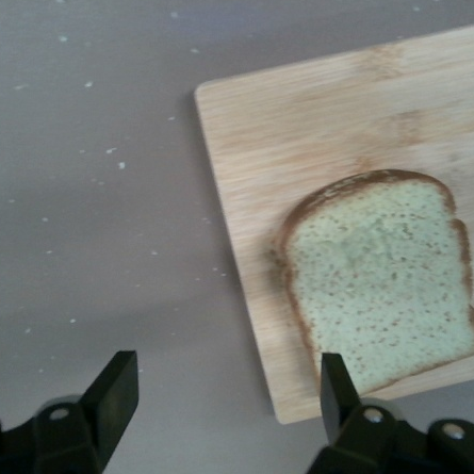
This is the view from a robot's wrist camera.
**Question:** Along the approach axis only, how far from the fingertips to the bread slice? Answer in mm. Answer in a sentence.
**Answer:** The forward offset of the bread slice from the gripper's fingertips along the tool axis is 74 mm.

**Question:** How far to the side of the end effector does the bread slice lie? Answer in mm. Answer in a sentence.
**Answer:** The lateral shift required before the jaws line up with the bread slice is 77 mm to the right.

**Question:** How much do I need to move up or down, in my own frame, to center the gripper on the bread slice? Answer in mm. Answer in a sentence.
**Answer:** Relative to where the jaws point in the wrist view, the bread slice is 34 mm up.

